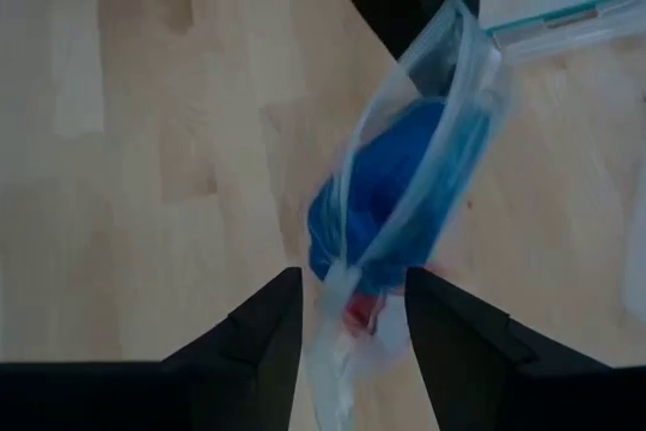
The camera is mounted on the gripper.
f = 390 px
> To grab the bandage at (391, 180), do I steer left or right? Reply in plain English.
Relative to my fingers, the bandage at (391, 180) is on my right.
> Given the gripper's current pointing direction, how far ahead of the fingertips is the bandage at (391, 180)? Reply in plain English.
Looking down the gripper's axis, the fingertips are behind the bandage at (391, 180) by 18 millimetres.
